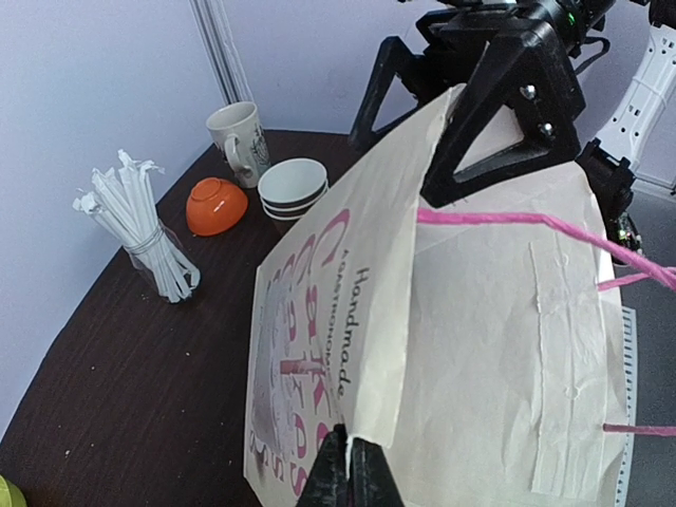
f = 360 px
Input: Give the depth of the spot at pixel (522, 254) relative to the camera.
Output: 21.2 centimeters.
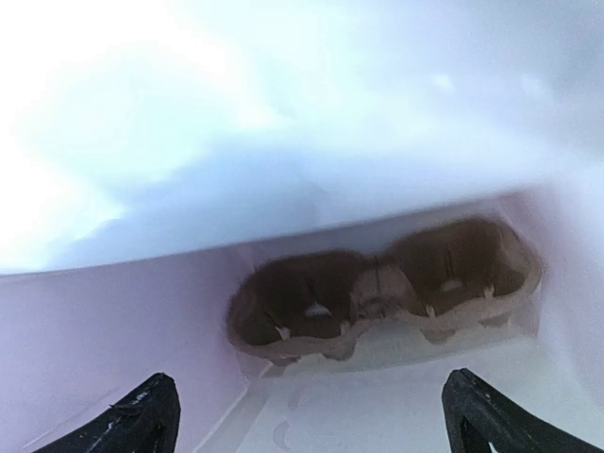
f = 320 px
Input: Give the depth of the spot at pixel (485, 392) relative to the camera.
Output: 7.2 centimeters.
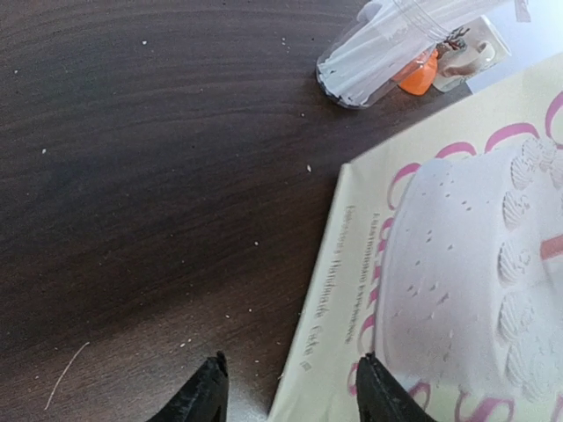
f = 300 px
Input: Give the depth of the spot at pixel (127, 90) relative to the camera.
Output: 18.2 centimeters.
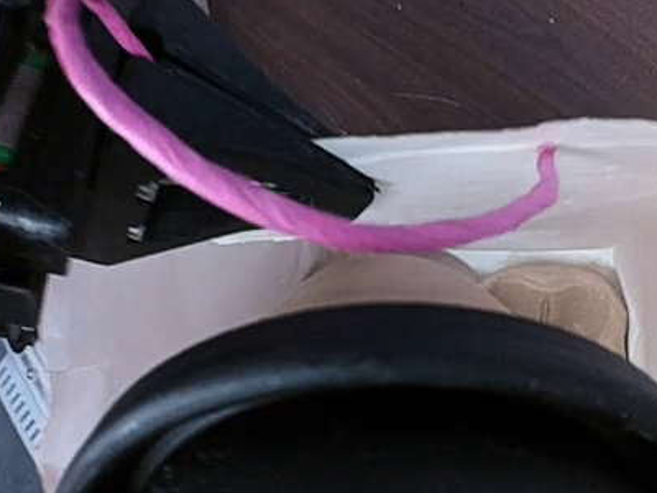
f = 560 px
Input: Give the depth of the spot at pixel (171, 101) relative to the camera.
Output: 11.1 centimeters.
